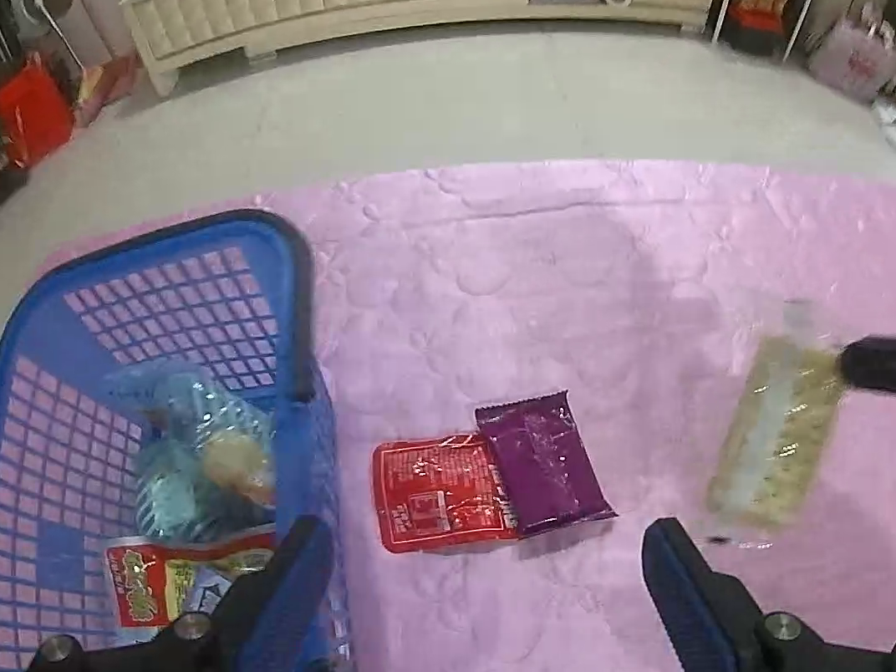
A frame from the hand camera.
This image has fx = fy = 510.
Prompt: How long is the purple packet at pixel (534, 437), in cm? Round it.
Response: around 7cm

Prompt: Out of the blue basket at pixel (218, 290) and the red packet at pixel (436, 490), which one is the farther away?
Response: The red packet, by depth.

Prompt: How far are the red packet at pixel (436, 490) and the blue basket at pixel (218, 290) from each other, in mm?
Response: Approximately 146mm.

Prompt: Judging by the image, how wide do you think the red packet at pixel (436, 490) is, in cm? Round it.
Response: 7cm

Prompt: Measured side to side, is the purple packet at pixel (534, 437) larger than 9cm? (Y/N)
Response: N.

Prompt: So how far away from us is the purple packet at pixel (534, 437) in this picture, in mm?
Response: Around 266mm.

